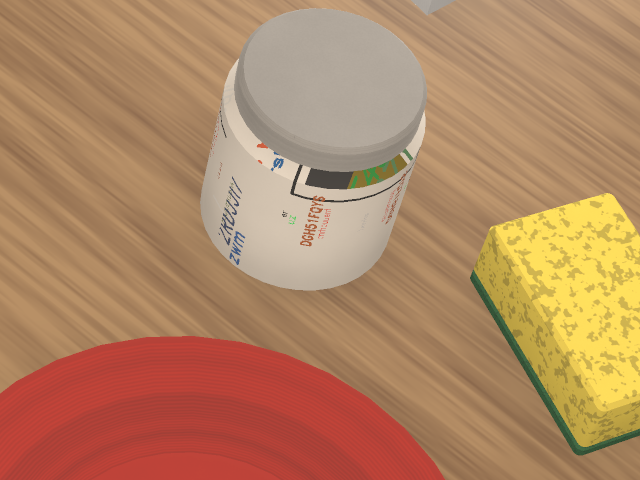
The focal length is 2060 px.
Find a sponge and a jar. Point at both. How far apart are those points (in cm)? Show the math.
Sponge: at (571, 313), depth ≈ 85.8 cm
Jar: at (313, 148), depth ≈ 81.1 cm
Difference in the image plane ≈ 12.6 cm
Depth difference = 85.8 - 81.1 = 4.7 cm
Total distance = sqrt(difference in the image plane^2 + depth difference^2) = sqrt(12.6^2 + 4.7^2) = 13.4 cm
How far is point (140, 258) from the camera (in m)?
0.882
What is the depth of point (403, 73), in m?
0.842
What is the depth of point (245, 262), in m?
0.875
